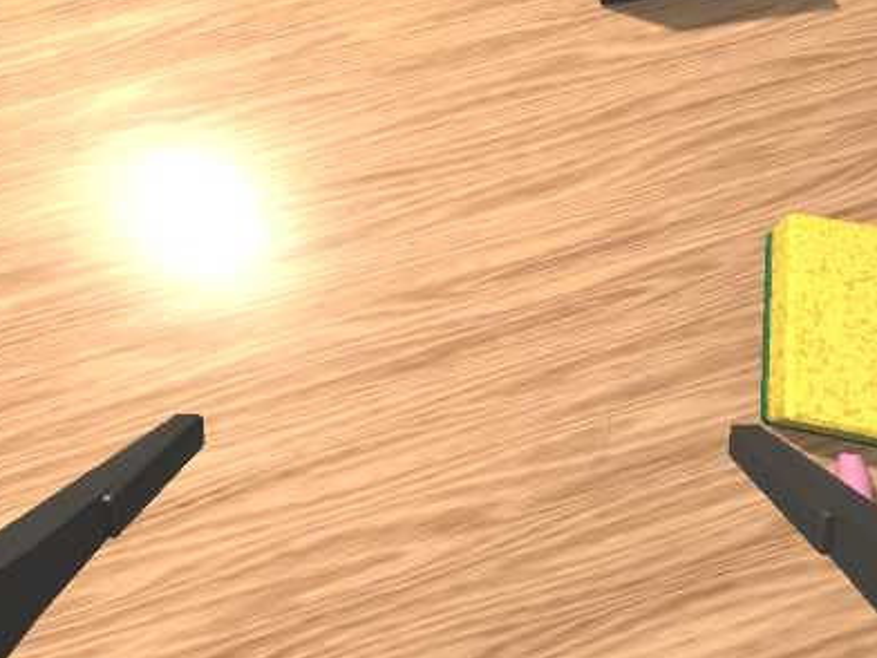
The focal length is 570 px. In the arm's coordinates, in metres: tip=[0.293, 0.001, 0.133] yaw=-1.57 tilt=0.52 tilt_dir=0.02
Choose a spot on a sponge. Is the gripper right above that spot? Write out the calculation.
Sponge: pixel (851, 334)
Spot straight below the gripper: (468, 456)
Gap right in the picture ~ 0.158 m
Gap up in the picture ~ 0.049 m
Picture right, in the arm's axes = (cos(yaw), sin(yaw)) = (cos(-1.57), sin(-1.57)) = (0.001, -1.000)
Picture up, in the arm's axes = (-sin(yaw), cos(yaw)) = (1.000, 0.001)
Move = gap right * picture right + gap up * picture up = 0.158 * (0.001, -1.000) + 0.049 * (1.000, 0.001) = (0.049, -0.158) m
Goal = tip + move = (0.293, 0.001) + (0.049, -0.158) = (0.342, -0.157) m
Distance to move = sqrt(0.049**2 + (-0.158)**2) = 0.165 m
Lined up (within 0.02 m)? 0.165 >= 0.02, so no
